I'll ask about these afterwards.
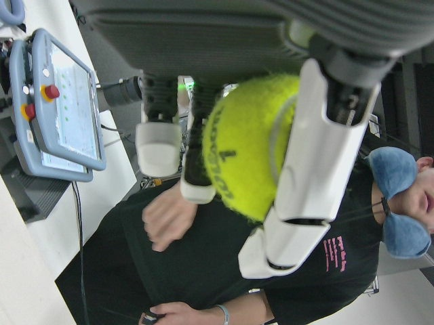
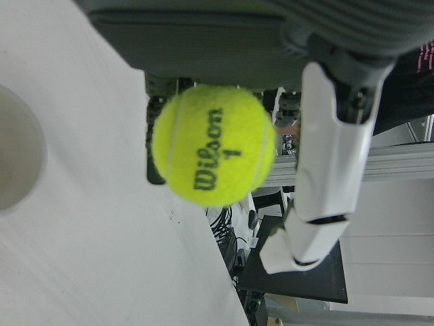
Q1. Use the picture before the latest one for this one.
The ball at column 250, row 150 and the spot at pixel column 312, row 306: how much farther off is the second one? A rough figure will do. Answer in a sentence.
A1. Seen from the camera, the spot at pixel column 312, row 306 lies further off than the ball at column 250, row 150 by about 72 cm.

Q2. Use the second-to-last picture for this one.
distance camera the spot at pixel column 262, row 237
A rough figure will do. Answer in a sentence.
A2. The distance from the camera to the spot at pixel column 262, row 237 is 11 cm.

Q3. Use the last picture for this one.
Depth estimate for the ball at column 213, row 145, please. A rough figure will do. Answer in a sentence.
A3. From the lens, the ball at column 213, row 145 is about 11 cm away.

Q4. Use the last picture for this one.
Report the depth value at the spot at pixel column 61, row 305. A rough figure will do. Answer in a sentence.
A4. The distance from the camera to the spot at pixel column 61, row 305 is 35 cm.

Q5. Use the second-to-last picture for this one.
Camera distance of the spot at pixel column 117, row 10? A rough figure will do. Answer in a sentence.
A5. From the lens, the spot at pixel column 117, row 10 is about 8 cm away.

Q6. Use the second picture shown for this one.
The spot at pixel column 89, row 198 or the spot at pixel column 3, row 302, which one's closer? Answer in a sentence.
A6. When the spot at pixel column 3, row 302 and the spot at pixel column 89, row 198 are compared by distance to the camera, the closer is the spot at pixel column 3, row 302.

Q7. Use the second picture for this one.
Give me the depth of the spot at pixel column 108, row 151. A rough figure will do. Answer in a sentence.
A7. The spot at pixel column 108, row 151 has a depth from the camera of 43 cm.

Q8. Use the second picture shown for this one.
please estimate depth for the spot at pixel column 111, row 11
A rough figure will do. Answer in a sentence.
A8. Measured from the camera, the spot at pixel column 111, row 11 is 8 cm away.

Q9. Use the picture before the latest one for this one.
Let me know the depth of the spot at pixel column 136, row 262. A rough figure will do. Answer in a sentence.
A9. The camera is separated from the spot at pixel column 136, row 262 by 76 cm.

